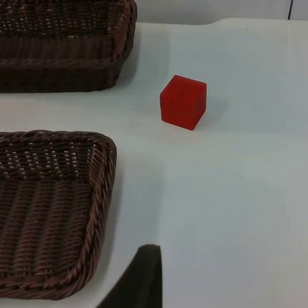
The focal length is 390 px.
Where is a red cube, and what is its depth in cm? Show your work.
Pixel: (183, 102)
Opposite edges: (176, 125), (189, 78)
Apparent size = sqrt((189 - 176)^2 + (125 - 78)^2) = 49 px
True size: about 6.7 cm
Distance = focal length * true size / apparent size = 390 * 6.7 / 49 = 53.3 cm
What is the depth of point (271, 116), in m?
0.554
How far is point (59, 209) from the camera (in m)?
0.452
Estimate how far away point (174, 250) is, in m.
0.423
